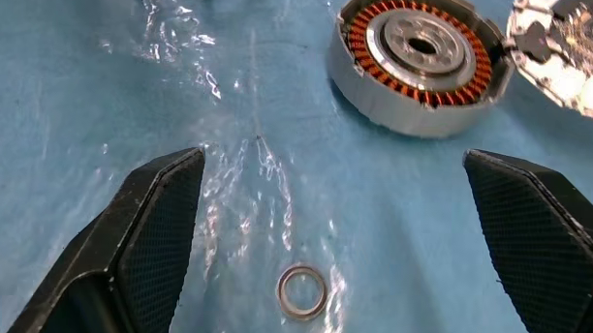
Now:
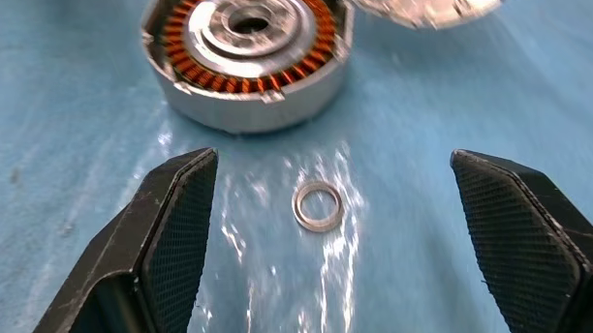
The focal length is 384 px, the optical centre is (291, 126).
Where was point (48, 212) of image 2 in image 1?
[2, 291]
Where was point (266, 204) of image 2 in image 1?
[248, 286]
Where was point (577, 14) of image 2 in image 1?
hidden
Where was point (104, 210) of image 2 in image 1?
hidden
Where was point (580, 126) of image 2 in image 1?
hidden
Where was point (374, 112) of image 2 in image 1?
[358, 185]
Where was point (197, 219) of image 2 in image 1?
on the gripper
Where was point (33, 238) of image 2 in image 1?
out of view
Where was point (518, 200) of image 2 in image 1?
on the gripper
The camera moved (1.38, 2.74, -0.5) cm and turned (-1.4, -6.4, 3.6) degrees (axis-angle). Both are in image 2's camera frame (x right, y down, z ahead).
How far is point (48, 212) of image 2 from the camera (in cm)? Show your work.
In image 1: (2, 291)
Lens distortion: small
With the camera's turn undone = (2, 291) rotated by (1.4, 6.4, -3.6) degrees = (76, 284)
Disparity in y = 284 - 212 = 72 px
Pixels from centre = 284 - 126 = 158 px
Depth = (focal length * move down - pixels from centre * move ahead) / disparity = (384 * 2.74 - 158 * (-0.5)) / 72 = (1052.16 - (-79)) / 72 = 1131.16 / 72 = 15.7 cm
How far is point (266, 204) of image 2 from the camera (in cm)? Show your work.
In image 1: (248, 286)
Lens distortion: small
With the camera's turn undone = (248, 286) rotated by (1.4, 6.4, -3.6) degrees = (301, 275)
Disparity in y = 275 - 204 = 71 px
Pixels from centre = 275 - 126 = 149 px
Depth = (focal length * move down - pixels from centre * move ahead) / disparity = (384 * 2.74 - 149 * (-0.5)) / 71 = (1052.16 - (-74.5)) / 71 = 1126.66 / 71 = 15.9 cm
